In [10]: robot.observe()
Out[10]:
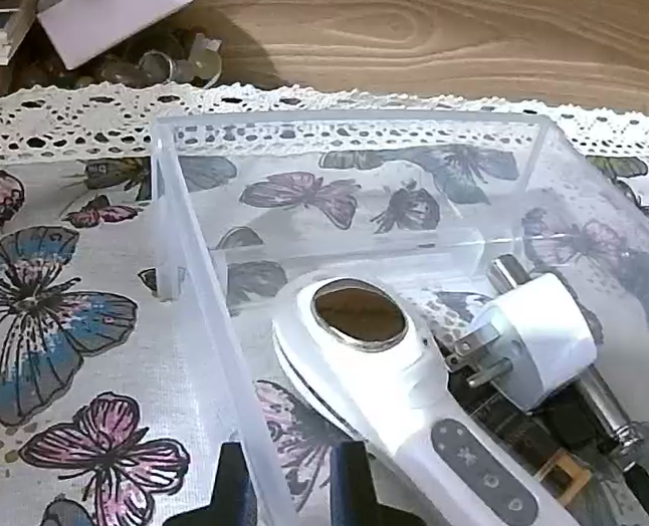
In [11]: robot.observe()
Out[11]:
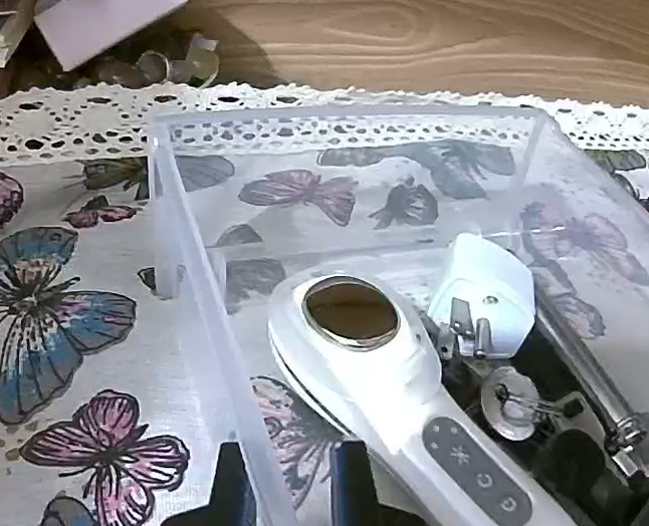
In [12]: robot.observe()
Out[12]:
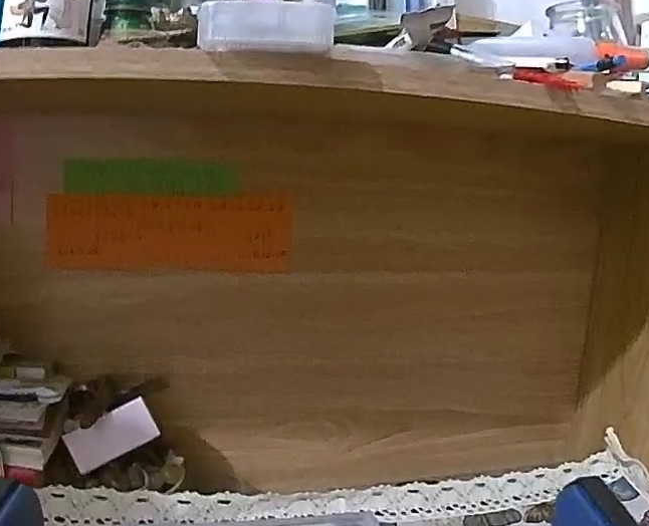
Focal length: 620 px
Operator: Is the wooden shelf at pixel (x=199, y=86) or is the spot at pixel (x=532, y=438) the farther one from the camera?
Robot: The spot at pixel (x=532, y=438).
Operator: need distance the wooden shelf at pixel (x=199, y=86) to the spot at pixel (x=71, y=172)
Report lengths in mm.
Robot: Roughly 213 millimetres.
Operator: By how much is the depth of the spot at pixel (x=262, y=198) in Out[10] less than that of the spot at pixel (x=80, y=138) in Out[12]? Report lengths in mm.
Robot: 238 millimetres.
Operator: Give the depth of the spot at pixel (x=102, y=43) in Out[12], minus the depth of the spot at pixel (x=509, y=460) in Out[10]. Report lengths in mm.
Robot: 110 millimetres.
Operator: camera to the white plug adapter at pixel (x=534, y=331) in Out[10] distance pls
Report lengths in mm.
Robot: Roughly 196 millimetres.
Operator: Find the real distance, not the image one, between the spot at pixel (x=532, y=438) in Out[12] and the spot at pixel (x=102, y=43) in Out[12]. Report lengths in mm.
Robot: Roughly 553 millimetres.
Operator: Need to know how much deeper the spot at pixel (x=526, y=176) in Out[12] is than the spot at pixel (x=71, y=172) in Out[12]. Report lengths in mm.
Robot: Roughly 95 millimetres.
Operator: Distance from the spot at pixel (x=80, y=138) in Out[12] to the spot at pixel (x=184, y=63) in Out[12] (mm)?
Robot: Roughly 226 millimetres.
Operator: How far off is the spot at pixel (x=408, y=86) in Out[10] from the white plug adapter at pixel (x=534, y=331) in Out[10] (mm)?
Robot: Roughly 279 millimetres.
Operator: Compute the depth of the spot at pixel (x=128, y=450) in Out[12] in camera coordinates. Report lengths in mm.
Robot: Roughly 440 millimetres.
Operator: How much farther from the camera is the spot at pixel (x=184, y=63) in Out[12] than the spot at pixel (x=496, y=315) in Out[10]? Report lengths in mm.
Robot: 74 millimetres.
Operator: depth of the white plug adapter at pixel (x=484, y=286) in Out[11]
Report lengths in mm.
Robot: Roughly 213 millimetres.
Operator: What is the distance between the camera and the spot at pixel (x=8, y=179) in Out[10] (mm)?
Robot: Roughly 261 millimetres.
